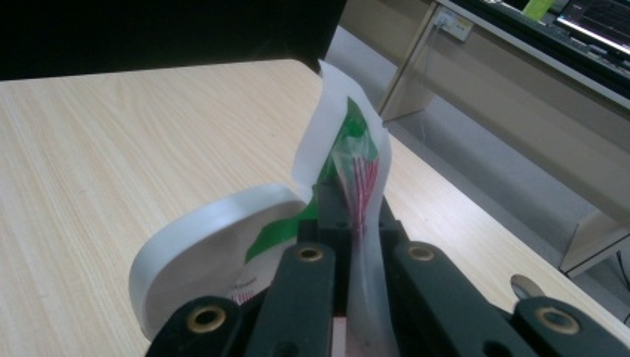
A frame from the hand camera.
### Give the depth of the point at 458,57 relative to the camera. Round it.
155 centimetres

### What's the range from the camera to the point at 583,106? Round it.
132 centimetres

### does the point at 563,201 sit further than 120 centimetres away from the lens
yes

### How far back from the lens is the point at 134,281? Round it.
10 centimetres

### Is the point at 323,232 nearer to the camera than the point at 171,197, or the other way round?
the point at 323,232

